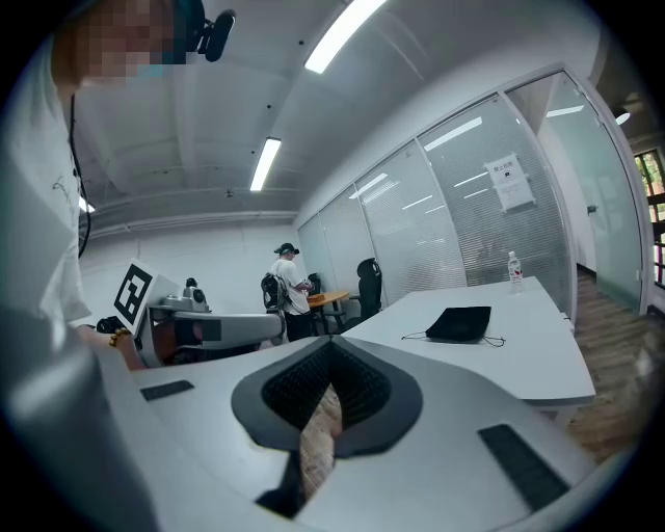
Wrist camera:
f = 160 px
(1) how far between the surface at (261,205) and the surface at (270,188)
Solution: about 82.9 cm
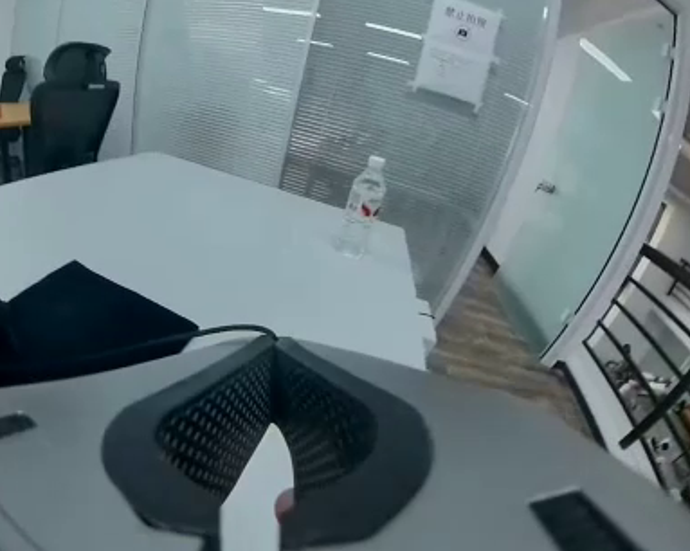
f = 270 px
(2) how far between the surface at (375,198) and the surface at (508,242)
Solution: about 239.0 cm
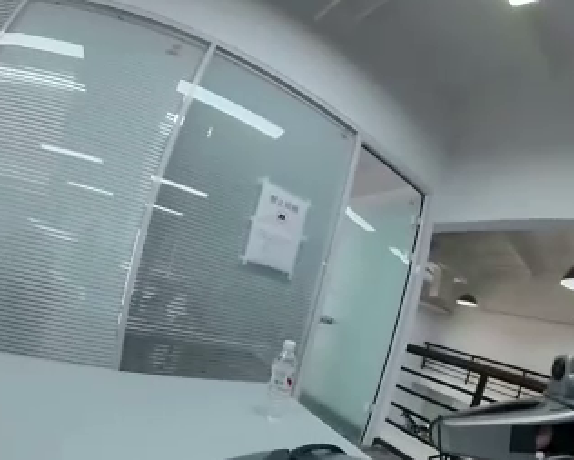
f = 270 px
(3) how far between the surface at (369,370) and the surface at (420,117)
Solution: about 231.2 cm
